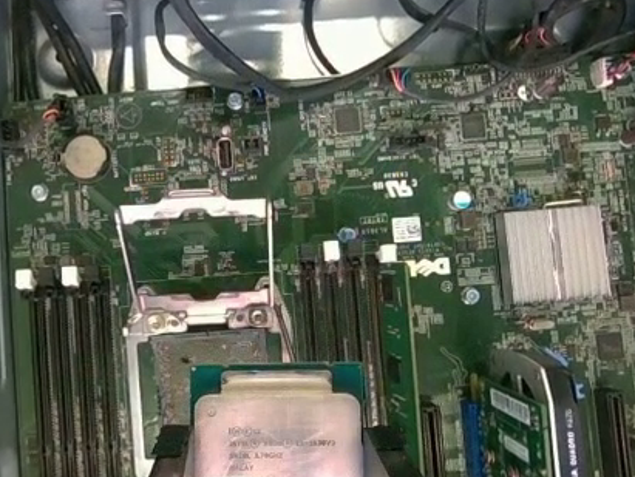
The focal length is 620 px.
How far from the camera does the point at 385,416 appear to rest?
27.9 centimetres

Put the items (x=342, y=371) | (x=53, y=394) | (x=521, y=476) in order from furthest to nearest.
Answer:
(x=53, y=394), (x=521, y=476), (x=342, y=371)

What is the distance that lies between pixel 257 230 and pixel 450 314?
96mm

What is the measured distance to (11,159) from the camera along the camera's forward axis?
27.1 centimetres

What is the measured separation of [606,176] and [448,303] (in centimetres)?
9.5

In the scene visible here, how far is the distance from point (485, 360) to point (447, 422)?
1.30 inches

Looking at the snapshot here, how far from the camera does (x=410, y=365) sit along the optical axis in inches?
10.06

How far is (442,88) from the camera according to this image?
11.55 inches

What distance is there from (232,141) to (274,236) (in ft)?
0.157

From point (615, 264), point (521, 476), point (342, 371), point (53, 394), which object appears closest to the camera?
point (342, 371)

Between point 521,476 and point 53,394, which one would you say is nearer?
point 521,476

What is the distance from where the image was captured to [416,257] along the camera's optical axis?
0.290m

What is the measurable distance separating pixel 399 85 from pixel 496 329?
4.69 inches

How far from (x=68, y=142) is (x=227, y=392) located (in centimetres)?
16.8

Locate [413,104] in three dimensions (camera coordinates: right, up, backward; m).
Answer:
(0.044, 0.063, -0.292)

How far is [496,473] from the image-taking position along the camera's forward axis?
0.262 m

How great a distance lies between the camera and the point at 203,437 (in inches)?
6.06

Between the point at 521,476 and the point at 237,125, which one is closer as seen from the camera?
the point at 521,476

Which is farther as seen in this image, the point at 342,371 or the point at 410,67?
the point at 410,67

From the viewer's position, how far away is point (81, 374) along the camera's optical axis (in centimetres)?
26.9

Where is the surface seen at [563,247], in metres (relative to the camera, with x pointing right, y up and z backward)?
(0.107, -0.004, -0.285)

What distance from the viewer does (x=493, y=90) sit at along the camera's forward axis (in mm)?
292

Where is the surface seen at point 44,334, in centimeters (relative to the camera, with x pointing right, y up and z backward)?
(-12.4, -4.4, -26.7)
